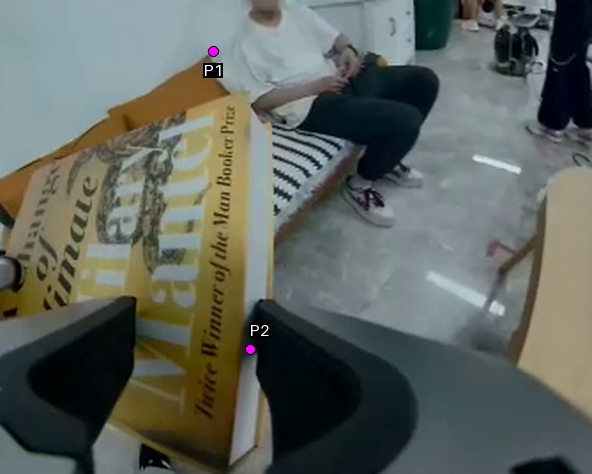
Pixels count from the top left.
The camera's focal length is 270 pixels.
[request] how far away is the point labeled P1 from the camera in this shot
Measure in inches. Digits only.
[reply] 40
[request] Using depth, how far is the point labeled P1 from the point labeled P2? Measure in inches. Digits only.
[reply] 53
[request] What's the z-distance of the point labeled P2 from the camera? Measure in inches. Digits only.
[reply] 4
